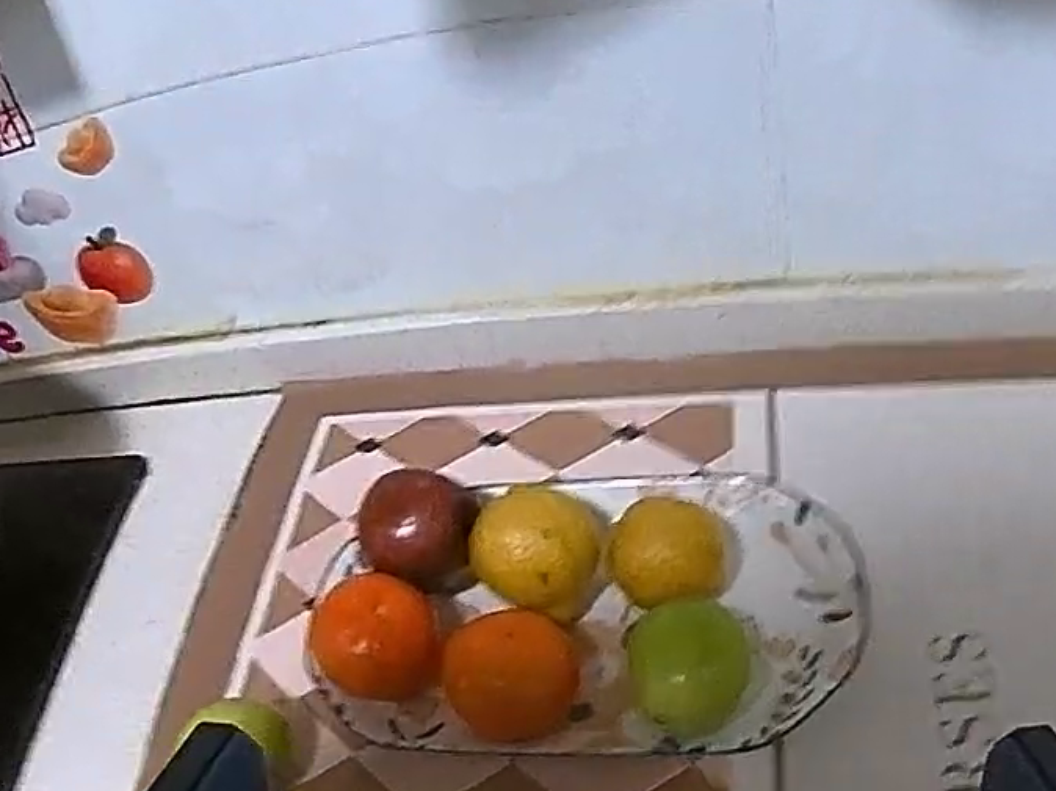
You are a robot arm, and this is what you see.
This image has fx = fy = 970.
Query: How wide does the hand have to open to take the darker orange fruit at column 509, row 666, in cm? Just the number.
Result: 6.0
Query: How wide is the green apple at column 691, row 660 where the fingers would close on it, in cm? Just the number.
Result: 5.1
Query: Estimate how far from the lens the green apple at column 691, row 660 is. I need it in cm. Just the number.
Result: 39.9
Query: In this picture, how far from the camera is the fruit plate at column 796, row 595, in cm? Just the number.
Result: 46.2
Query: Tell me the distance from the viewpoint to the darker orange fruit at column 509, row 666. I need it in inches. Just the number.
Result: 16.1
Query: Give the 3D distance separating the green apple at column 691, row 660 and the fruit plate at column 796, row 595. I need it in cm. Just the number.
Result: 8.6
